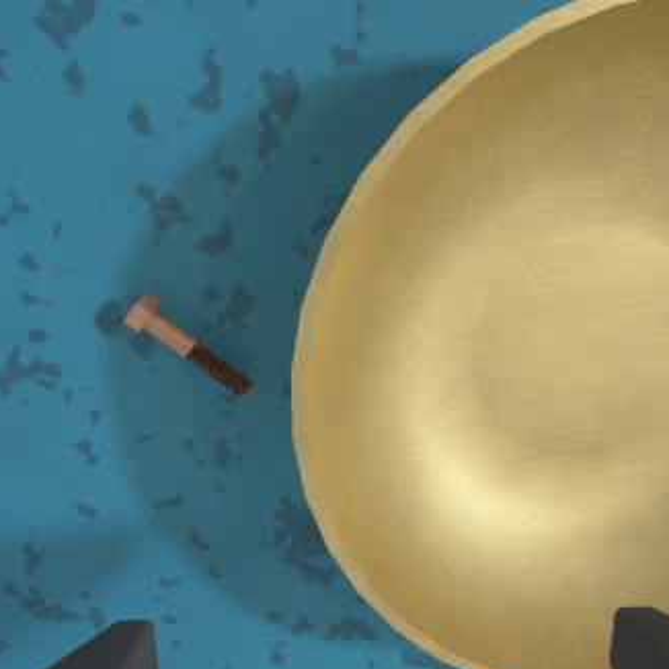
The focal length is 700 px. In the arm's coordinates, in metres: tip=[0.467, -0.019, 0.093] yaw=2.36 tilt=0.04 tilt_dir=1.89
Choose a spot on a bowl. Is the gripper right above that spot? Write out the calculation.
Bowl: at (596, 343)
Going straight down, the gripper lands at: (350, 480)
Error right in the picture ≈ 0.065 m
Error up in the picture ≈ 0.027 m
Picture right, in the arm's axes = (cos(yaw), sin(yaw)) = (cos(2.36), sin(2.36)) = (-0.710, 0.704)
Picture up, in the arm's axes = (-sin(yaw), cos(yaw)) = (-0.704, -0.710)
Move = error right * picture right + error up * picture up = 0.065 * (-0.710, 0.704) + 0.027 * (-0.704, -0.710) = (-0.065, 0.027) m
Goal = tip + move = (0.467, -0.019) + (-0.065, 0.027) = (0.402, 0.008) m
Length of the move = sqrt((-0.065)^2 + 0.027^2) = 0.070 m
Lined up (within 0.02 m)? 0.070 >= 0.02, so no
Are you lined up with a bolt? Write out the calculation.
Bolt: at (183, 343)
Going straight down, the gripper lands at: (350, 480)
Error right in the picture ≈ -0.039 m
Error up in the picture ≈ 0.030 m
Picture right, in the arm's axes = (cos(yaw), sin(yaw)) = (cos(2.36), sin(2.36)) = (-0.710, 0.704)
Picture up, in the arm's axes = (-sin(yaw), cos(yaw)) = (-0.704, -0.710)
Move = error right * picture right + error up * picture up = -0.039 * (-0.710, 0.704) + 0.030 * (-0.704, -0.710) = (0.007, -0.049) m
Goal = tip + move = (0.467, -0.019) + (0.007, -0.049) = (0.474, -0.068) m
Length of the move = sqrt(0.007^2 + (-0.049)^2) = 0.049 m
Lined up (within 0.02 m)? 0.049 >= 0.02, so no
